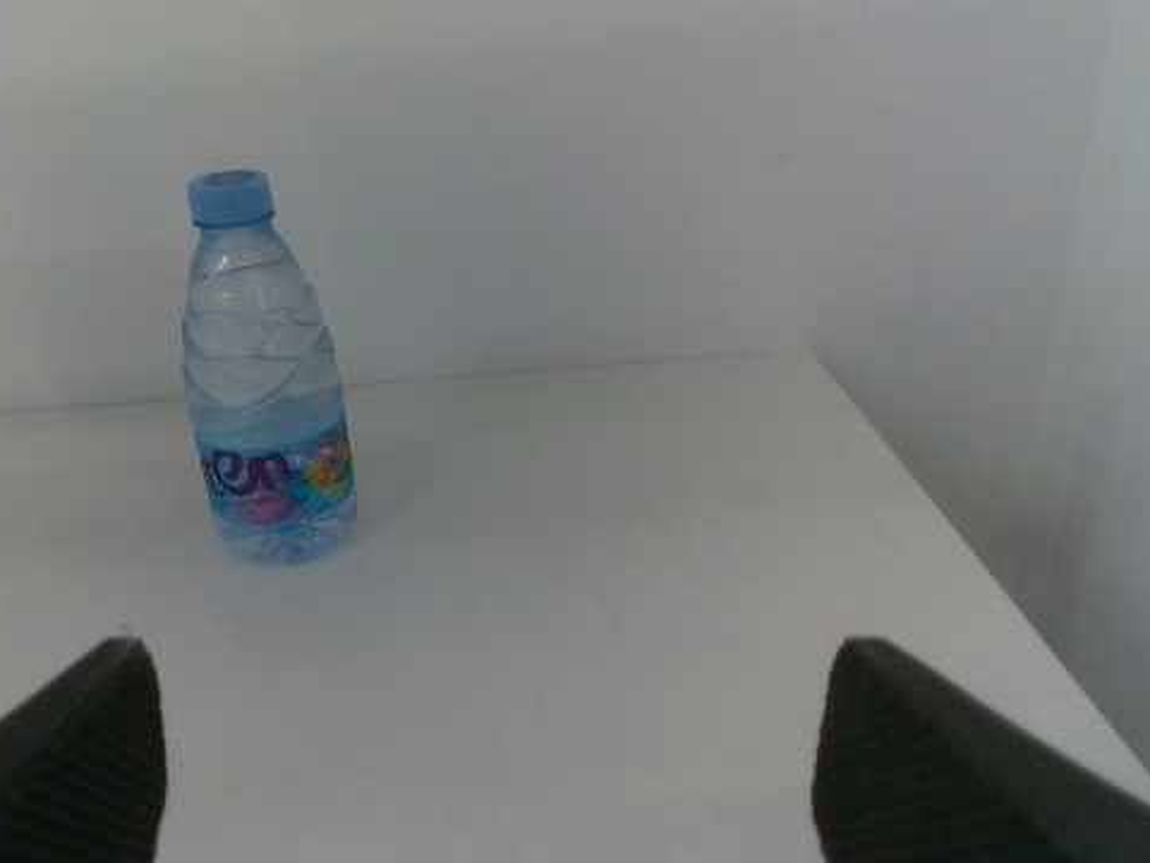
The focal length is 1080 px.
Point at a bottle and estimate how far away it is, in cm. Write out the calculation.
Location: (259, 363)
Opposite edges: (220, 174), (297, 562)
Apparent size = √((297 − 220)² + (562 − 174)²) = 396 px
True size ≈ 16.9 cm
Distance = focal length × true size ÷ apparent size = 1080 × 16.9 ÷ 396 = 46.1 cm
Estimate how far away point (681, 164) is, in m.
0.598
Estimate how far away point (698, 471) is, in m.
0.539
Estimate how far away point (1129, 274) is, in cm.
56.3
